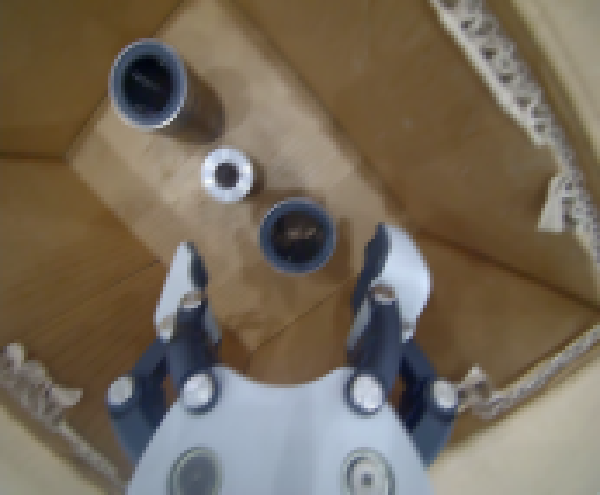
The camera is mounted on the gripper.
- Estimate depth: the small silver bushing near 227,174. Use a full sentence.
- In camera coordinates, the small silver bushing near 227,174 has a depth of 0.165 metres.
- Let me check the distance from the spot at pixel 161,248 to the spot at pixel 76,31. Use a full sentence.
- From the spot at pixel 161,248 to the spot at pixel 76,31 it is 0.179 metres.
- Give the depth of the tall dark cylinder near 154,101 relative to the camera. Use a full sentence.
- The tall dark cylinder near 154,101 lies at roughly 0.155 metres from the camera.
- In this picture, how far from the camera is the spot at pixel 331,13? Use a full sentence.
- From the lens, the spot at pixel 331,13 is about 0.086 metres away.
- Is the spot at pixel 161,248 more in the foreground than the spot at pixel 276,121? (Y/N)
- N
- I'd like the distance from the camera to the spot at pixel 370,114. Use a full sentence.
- The spot at pixel 370,114 is at a depth of 0.125 metres.
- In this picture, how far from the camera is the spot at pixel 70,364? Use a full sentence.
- The z-distance from the camera to the spot at pixel 70,364 is 0.119 metres.
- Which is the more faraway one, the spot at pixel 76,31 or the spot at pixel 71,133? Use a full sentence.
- Of the spot at pixel 76,31 and the spot at pixel 71,133, the one with the larger depth is the spot at pixel 71,133.
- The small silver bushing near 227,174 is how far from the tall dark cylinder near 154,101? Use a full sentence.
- Going straight from the tall dark cylinder near 154,101 to the small silver bushing near 227,174 covers 0.072 metres.
